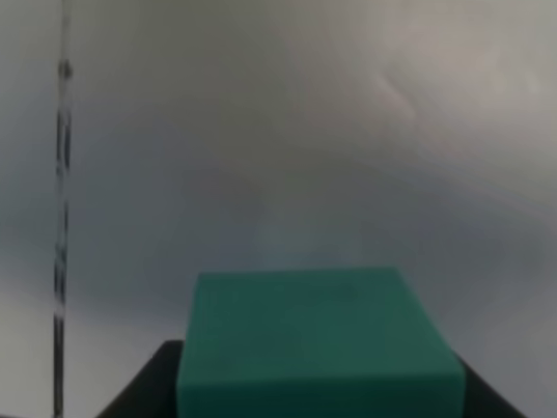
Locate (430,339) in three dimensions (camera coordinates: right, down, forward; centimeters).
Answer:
(2.6, 2.2, 10.6)

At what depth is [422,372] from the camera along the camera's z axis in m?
0.095

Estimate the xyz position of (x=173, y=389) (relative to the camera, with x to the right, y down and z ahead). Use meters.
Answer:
(-0.016, 0.028, 0.099)

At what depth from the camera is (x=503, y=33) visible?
0.134 metres

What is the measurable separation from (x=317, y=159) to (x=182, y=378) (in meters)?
0.068

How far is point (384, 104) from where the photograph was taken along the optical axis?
5.43 inches

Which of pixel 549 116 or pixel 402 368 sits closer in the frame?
pixel 402 368

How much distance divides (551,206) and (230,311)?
7.9 centimetres

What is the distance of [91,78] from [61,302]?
2.28 inches

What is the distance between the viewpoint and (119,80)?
0.140 meters

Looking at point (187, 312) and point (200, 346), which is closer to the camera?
point (200, 346)

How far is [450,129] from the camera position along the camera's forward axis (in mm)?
139

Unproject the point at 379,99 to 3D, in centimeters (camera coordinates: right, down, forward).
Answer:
(2.2, -2.4, 13.8)

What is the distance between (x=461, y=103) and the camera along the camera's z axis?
5.42 inches

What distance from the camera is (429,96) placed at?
137mm

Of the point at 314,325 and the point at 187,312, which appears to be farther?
the point at 187,312

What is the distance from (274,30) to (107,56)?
0.121ft

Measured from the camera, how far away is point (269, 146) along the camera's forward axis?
0.143 metres

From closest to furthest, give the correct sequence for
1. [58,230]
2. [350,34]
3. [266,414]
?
1. [266,414]
2. [350,34]
3. [58,230]

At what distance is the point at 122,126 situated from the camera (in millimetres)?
144

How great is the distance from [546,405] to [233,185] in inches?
3.83

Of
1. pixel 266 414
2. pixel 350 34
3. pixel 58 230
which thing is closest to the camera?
pixel 266 414

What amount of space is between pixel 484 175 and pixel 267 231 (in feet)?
0.170
